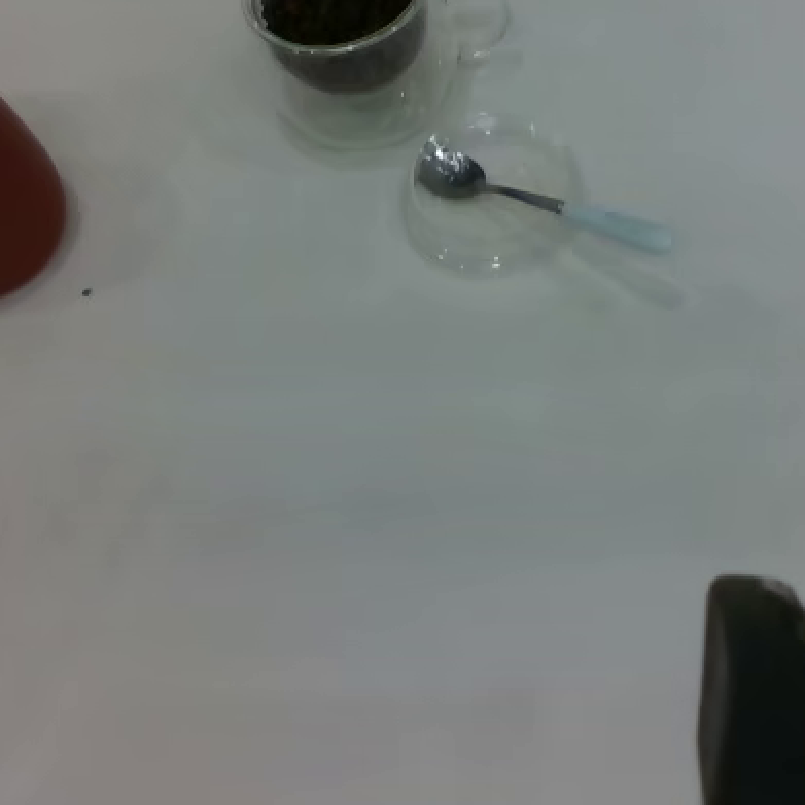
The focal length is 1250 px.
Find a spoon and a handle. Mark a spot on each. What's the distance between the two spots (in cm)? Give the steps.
Spoon: at (453, 176), depth ≈ 59.1 cm
Handle: at (641, 233), depth ≈ 55.7 cm
Gap in the image plane ≈ 8.9 cm
Depth gap = 59.1 - 55.7 = 3.4 cm
Total distance = √(gap in the image plane² + depth gap²) = √(8.9² + 3.4²) = 9.5 cm
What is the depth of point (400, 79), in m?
0.630
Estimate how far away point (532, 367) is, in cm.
53.6
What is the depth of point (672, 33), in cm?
62.5
